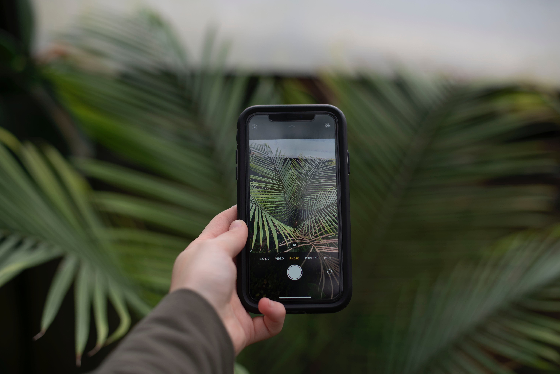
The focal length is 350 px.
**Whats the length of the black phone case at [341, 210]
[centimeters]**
15.8 centimeters

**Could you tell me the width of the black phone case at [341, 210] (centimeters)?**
8.5 centimeters

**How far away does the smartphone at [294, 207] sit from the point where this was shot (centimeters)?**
26.6 centimeters

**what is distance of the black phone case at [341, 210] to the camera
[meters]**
0.268 meters

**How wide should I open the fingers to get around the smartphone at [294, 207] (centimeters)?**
8.3 centimeters

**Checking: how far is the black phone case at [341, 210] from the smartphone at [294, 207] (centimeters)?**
3.7 centimeters

